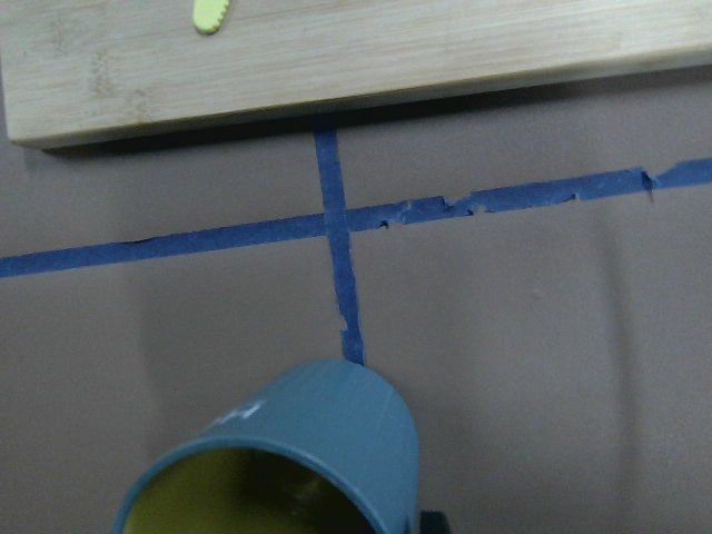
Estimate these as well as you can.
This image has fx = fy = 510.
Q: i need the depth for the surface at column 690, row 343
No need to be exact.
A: Looks like 8 inches.
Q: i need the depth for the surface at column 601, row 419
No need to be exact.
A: Looks like 8 inches.
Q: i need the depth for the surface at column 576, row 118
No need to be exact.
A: Looks like 8 inches.
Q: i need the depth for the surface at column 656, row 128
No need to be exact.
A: Looks like 8 inches.
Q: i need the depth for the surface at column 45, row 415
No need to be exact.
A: Looks like 10 inches.
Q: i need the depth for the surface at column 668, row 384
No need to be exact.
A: Looks like 8 inches.
